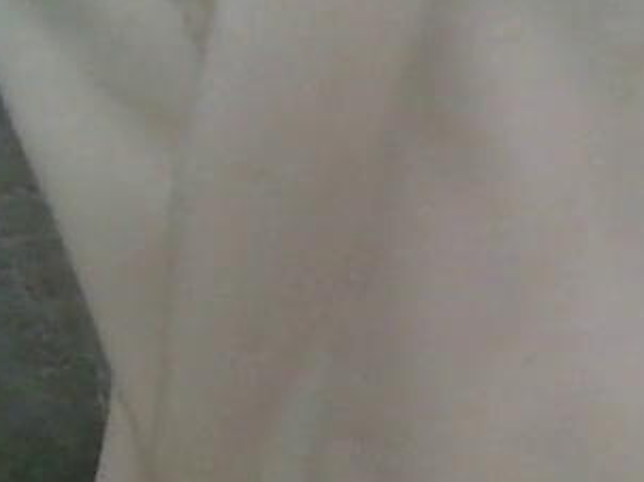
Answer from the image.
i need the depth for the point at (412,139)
It's roughly 10 cm from the lens.
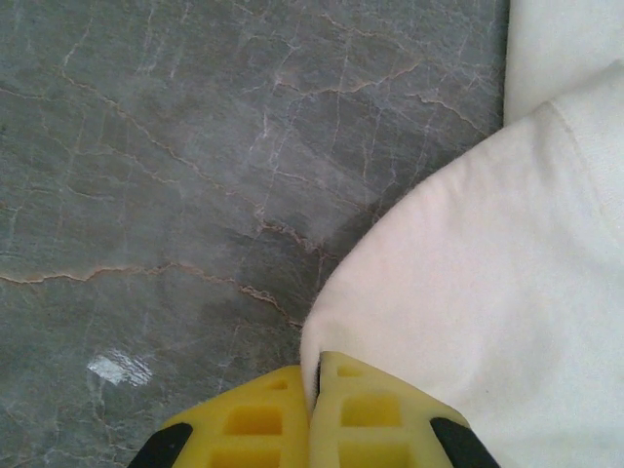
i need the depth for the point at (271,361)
It's roughly 15 cm from the lens.
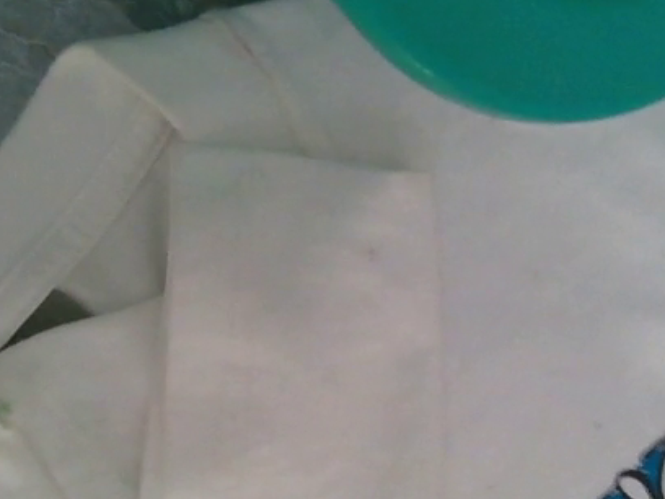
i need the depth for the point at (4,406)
It's roughly 16 cm from the lens.
